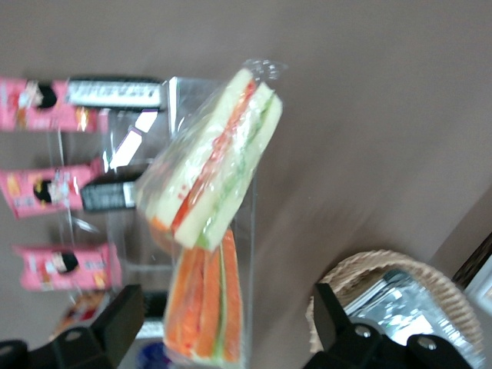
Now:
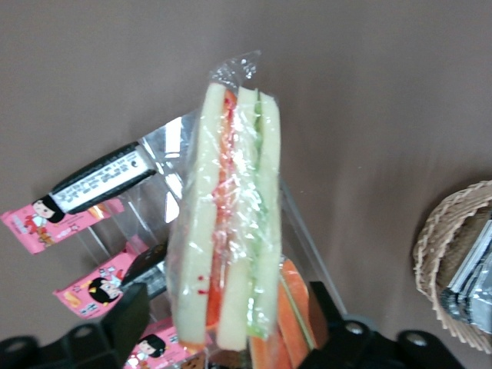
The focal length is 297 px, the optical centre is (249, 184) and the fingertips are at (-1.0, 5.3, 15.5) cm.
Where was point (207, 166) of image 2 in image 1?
[217, 121]
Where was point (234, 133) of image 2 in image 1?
[245, 109]
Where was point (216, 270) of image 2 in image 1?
[195, 189]
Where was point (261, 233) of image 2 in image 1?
[234, 182]
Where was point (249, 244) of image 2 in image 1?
[223, 185]
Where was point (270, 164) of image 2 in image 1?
[260, 143]
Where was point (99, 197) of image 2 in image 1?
[107, 105]
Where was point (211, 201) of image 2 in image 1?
[210, 144]
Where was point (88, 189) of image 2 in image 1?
[102, 93]
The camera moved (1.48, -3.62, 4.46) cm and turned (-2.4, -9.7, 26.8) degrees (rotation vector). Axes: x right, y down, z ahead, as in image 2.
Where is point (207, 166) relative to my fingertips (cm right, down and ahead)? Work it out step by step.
In image 1: (217, 121)
Lens distortion: small
Corrected for the turn = (217, 121) rotated by (2.4, 9.7, -26.8) degrees = (238, 119)
Disparity in y = 119 - 166 = -47 px
Pixels from centre = 119 - 184 = -65 px
Depth = (focal length * move down - pixels from centre * move ahead) / disparity = (297 * (-3.62) - (-65) * 4.46) / (-47) = (-1075.14 - (-289.9)) / (-47) = -785.24 / (-47) = 16.7 cm
Right of the camera = (x - centre x) * depth / focal length = (207 - 249) * 16.7 / 297 = -2.4 cm
Down from the camera = (y - centre y) * depth / focal length = (166 - 184) * 16.7 / 297 = -1.0 cm
From the fingertips = (right, down, depth) - fingertips = (-2.4, -1.0, 16.7) - (-1.0, 5.3, 15.5) = (-1.4, -6.3, 1.2) cm
Is that point where the fingertips would close? no
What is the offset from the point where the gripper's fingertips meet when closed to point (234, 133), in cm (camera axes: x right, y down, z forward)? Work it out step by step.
In image 1: (245, 109)
Lens distortion: small
Corrected for the turn = (245, 109) rotated by (2.4, 9.7, -26.8) degrees = (257, 94)
Disparity in y = 94 - 133 = -39 px
Pixels from centre = 94 - 184 = -90 px
Depth = (focal length * move down - pixels from centre * move ahead) / disparity = (297 * (-3.62) - (-90) * 4.46) / (-39) = (-1075.14 - (-401.4)) / (-39) = -673.74 / (-39) = 17.3 cm
Right of the camera = (x - centre x) * depth / focal length = (234 - 249) * 17.3 / 297 = -0.9 cm
Down from the camera = (y - centre y) * depth / focal length = (133 - 184) * 17.3 / 297 = -3.0 cm
From the fingertips = (right, down, depth) - fingertips = (-0.9, -3.0, 17.3) - (-1.0, 5.3, 15.5) = (0.1, -8.3, 1.8) cm
Is that point where the fingertips would close? no
